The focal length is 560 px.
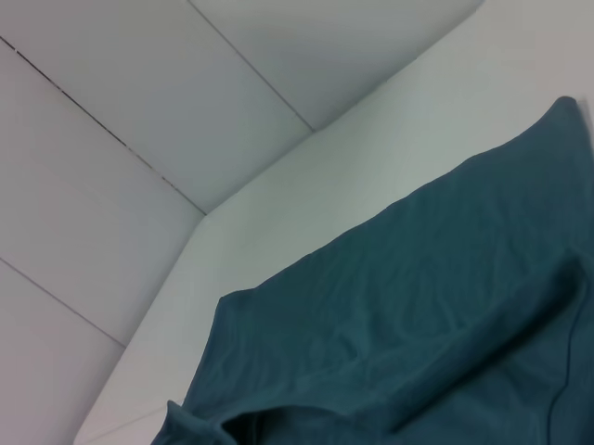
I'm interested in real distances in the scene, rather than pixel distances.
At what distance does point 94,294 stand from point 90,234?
0.127 m

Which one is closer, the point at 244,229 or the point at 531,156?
the point at 531,156

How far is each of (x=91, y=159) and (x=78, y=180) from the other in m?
0.062

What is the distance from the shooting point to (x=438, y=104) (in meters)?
0.749

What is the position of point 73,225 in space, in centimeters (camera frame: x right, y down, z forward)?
(-45.6, 0.1, 113.1)

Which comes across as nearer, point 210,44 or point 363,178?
point 363,178

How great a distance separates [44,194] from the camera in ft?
3.655

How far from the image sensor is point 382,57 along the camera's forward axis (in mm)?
973

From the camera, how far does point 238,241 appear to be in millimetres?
1006

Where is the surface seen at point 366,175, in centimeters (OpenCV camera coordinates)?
(8.7, -6.8, 76.8)

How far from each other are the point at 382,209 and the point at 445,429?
0.332m

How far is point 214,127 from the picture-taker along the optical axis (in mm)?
1176

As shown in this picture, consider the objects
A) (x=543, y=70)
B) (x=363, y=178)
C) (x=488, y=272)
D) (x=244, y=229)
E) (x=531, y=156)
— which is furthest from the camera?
(x=244, y=229)

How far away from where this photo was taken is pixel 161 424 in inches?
28.23

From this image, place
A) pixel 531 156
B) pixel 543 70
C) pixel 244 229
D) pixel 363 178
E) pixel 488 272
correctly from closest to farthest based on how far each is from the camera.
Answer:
pixel 488 272, pixel 531 156, pixel 543 70, pixel 363 178, pixel 244 229

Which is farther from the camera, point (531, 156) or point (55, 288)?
point (55, 288)

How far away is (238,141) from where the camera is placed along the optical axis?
118.3 centimetres

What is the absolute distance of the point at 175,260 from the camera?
4.171ft

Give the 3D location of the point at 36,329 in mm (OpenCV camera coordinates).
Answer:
(-470, 185, 1004)

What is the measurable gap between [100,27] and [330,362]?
87.2 cm

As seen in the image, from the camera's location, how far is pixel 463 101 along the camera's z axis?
69.6 centimetres

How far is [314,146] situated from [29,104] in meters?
0.598

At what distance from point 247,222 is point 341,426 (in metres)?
0.636
